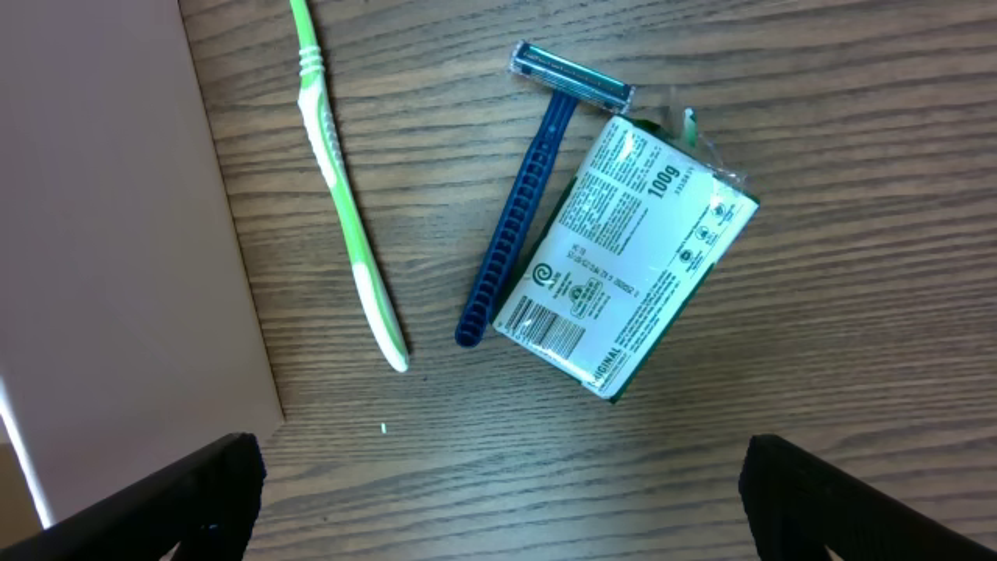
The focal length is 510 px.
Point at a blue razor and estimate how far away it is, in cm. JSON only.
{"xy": [577, 83], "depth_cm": 17.1}
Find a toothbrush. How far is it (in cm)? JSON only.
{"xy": [313, 98], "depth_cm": 18.9}
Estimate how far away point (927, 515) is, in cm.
20.7
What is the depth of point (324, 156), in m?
0.19
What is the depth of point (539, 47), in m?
0.17
